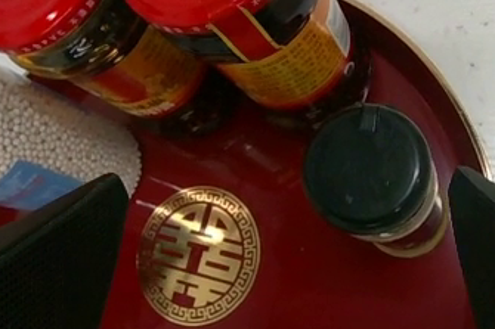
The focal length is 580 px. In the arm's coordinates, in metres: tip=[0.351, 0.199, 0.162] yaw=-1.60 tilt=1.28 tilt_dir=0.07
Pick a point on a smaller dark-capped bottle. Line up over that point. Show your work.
Smaller dark-capped bottle: pixel (370, 176)
Going straight down, the gripper lands at: (322, 209)
Error right in the picture ≈ 0.015 m
Error up in the picture ≈ 0.008 m
Picture right, in the arm's axes = (cos(yaw), sin(yaw)) = (cos(-1.60), sin(-1.60)) = (-0.029, -1.000)
Picture up, in the arm's axes = (-sin(yaw), cos(yaw)) = (1.000, -0.029)
Move = error right * picture right + error up * picture up = 0.015 * (-0.029, -1.000) + 0.008 * (1.000, -0.029) = (0.008, -0.015) m
Target = tip + move = (0.351, 0.199) + (0.008, -0.015) = (0.359, 0.184) m
Distance to move = sqrt(0.008^2 + (-0.015)^2) = 0.017 m
Lined up to begin with (within 0.02 m)? 0.017 < 0.02, so yes
